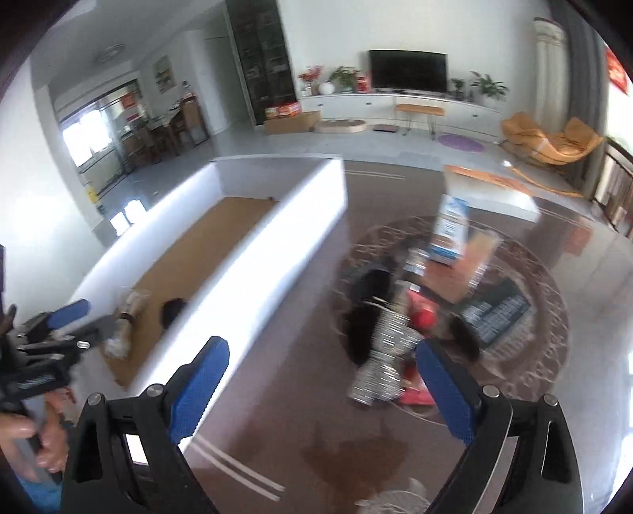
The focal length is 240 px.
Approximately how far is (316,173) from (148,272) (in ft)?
1.217

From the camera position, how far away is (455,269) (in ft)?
0.914

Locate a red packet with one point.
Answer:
(423,316)

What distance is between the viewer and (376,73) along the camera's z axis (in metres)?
2.079

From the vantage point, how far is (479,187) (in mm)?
381

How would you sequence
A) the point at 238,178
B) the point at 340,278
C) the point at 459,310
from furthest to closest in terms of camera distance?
the point at 238,178 > the point at 340,278 > the point at 459,310

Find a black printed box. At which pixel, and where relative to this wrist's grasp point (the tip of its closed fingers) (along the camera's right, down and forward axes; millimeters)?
(495, 312), offset (182, 8, 75)

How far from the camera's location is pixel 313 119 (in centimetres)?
254.1

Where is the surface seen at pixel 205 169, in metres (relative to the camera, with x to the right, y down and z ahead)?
(-0.255, -0.225, 0.466)

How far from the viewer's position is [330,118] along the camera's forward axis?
8.574 feet

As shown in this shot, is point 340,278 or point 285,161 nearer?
point 340,278

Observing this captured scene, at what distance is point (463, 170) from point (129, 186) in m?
4.557

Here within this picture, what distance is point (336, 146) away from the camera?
211.9cm

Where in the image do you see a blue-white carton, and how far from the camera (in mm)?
(451, 233), 290 mm

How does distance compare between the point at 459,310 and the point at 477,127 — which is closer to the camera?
the point at 459,310

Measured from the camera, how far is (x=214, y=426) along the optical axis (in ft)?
0.663

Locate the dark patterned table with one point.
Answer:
[534,395]

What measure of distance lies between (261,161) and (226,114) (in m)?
4.513

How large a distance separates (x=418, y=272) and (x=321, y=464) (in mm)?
230

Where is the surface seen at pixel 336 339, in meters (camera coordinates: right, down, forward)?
(0.018, 0.075, 0.257)

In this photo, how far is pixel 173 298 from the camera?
1.098 feet
